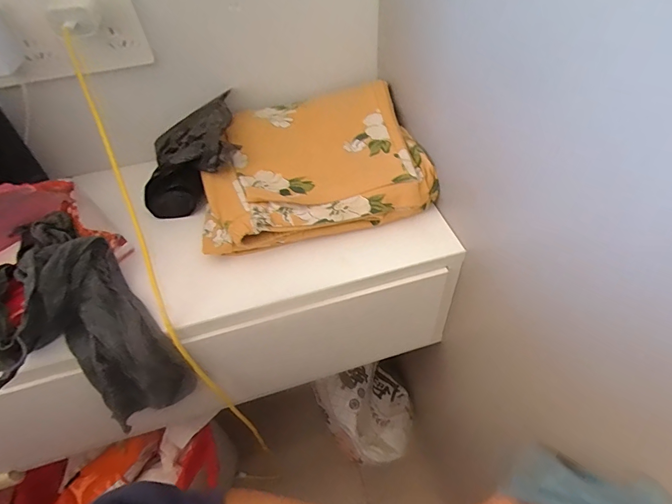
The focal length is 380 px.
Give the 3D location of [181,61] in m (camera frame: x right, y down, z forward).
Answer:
(-0.213, -0.264, 0.542)

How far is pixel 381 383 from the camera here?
0.782m

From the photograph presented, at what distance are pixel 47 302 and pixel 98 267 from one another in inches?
2.12

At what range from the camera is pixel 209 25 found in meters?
0.581

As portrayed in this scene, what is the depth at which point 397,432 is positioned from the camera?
66.2 cm

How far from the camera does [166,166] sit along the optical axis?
0.445 meters

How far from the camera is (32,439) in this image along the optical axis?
1.407 ft

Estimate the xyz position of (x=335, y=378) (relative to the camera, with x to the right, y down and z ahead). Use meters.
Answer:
(0.001, 0.231, 0.693)

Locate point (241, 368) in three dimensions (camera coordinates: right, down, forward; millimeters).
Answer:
(-107, 133, 443)

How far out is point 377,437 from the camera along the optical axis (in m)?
0.660

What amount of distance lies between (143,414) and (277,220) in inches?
10.40

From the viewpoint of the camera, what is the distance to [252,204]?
1.350 feet

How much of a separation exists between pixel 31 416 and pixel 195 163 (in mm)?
303

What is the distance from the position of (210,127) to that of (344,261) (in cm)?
22.5

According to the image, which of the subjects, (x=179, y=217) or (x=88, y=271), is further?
(x=179, y=217)

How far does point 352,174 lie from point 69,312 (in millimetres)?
311

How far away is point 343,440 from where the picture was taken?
0.726 meters

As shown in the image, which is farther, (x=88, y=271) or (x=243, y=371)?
(x=243, y=371)

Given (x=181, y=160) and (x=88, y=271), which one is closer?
(x=88, y=271)

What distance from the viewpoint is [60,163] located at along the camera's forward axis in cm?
54.8

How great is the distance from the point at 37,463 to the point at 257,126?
477mm
